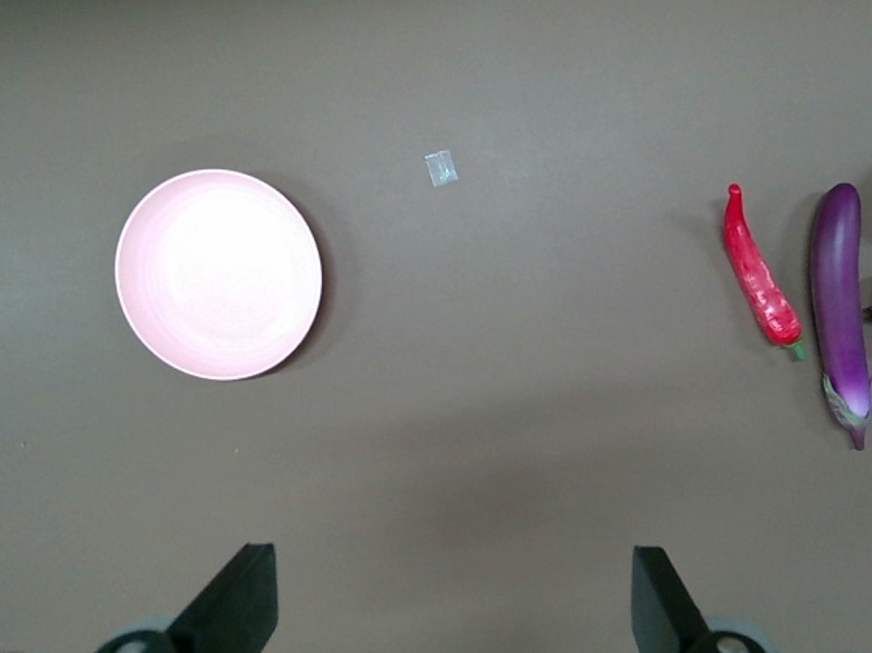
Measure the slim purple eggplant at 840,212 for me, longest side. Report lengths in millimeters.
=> I make the slim purple eggplant at 840,212 about 225 mm.
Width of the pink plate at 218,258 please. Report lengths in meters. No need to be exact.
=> I'd estimate 0.19 m.
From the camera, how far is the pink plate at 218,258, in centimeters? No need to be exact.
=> Maybe 58 cm.
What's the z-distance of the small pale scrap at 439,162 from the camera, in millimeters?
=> That's 570 mm.
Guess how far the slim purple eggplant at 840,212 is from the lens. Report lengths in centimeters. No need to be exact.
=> Its depth is about 53 cm.
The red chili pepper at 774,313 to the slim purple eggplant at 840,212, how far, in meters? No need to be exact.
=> That's roughly 0.10 m.
